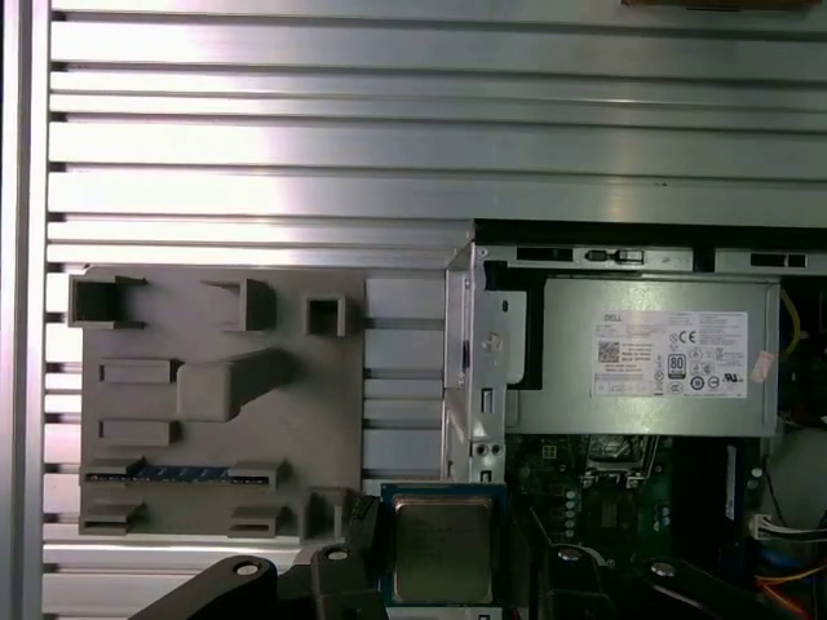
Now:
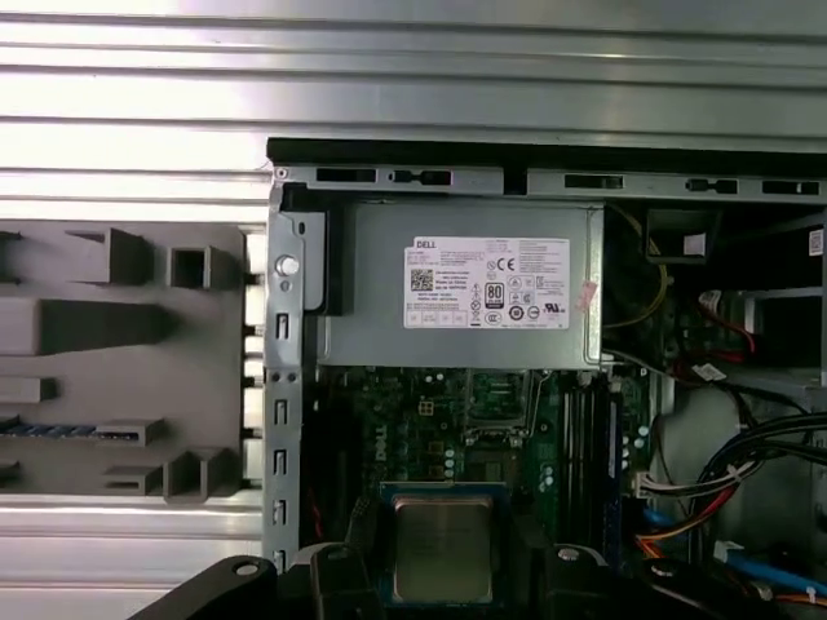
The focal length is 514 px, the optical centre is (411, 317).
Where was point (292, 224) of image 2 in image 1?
[496, 302]
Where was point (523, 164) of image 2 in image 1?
[713, 244]
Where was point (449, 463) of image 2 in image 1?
[569, 504]
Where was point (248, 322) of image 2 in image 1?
[368, 365]
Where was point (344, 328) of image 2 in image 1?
[532, 398]
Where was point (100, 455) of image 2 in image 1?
[222, 496]
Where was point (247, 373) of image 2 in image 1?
[367, 415]
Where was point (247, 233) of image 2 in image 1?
[367, 277]
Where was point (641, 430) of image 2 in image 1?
[754, 472]
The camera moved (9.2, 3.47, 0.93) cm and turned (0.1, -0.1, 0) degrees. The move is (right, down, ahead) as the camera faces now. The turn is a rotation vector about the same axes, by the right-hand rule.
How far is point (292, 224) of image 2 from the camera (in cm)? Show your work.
In image 1: (496, 302)
Lens distortion: small
With the camera's turn undone = (496, 302) rotated by (-0.1, 0.1, 0) degrees = (497, 303)
Shift in x = 497 - 292 = 205 px
Pixels from centre = 497 - 411 = 86 px
Depth = (focal length * move right - pixels from centre * move ahead) / shift = (514 * 9.2 - 86 * 0.93) / 205 = (4728.8 - 79.98) / 205 = 4648.82 / 205 = 22.7 cm
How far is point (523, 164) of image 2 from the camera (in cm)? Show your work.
In image 1: (713, 244)
Lens distortion: small
With the camera's turn undone = (713, 244) rotated by (-0.1, 0.1, 0) degrees = (714, 245)
Shift in x = 714 - 523 = 191 px
Pixels from centre = 714 - 411 = 303 px
Depth = (focal length * move right - pixels from centre * move ahead) / shift = (514 * 9.2 - 303 * 0.93) / 191 = (4728.8 - 281.79) / 191 = 4447.01 / 191 = 23.3 cm
